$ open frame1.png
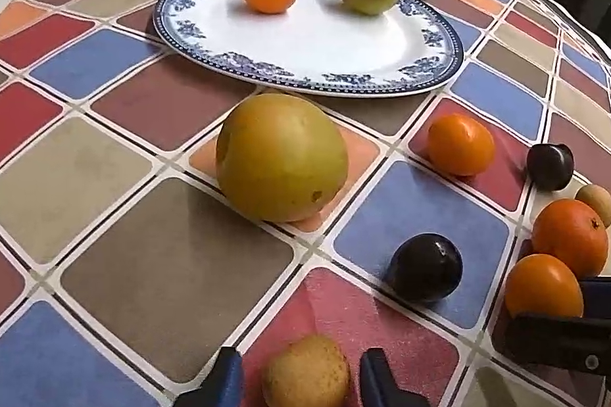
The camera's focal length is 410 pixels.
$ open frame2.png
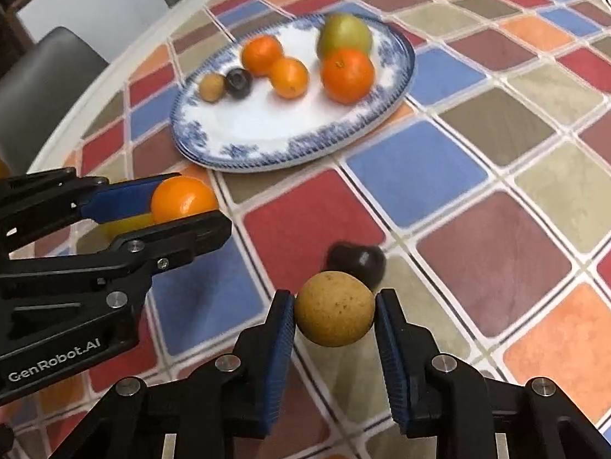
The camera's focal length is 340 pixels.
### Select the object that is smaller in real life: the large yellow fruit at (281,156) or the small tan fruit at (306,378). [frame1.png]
the small tan fruit

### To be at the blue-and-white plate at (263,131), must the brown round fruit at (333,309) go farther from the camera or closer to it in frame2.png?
farther

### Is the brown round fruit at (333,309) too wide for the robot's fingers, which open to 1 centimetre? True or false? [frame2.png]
true

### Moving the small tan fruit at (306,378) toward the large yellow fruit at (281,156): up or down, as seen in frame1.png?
up

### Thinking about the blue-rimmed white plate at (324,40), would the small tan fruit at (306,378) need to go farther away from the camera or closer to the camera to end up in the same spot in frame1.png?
farther

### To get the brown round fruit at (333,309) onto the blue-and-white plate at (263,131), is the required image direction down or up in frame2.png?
up

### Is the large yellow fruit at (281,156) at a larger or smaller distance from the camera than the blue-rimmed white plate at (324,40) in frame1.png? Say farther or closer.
closer

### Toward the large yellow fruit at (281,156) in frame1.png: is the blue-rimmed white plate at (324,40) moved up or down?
down

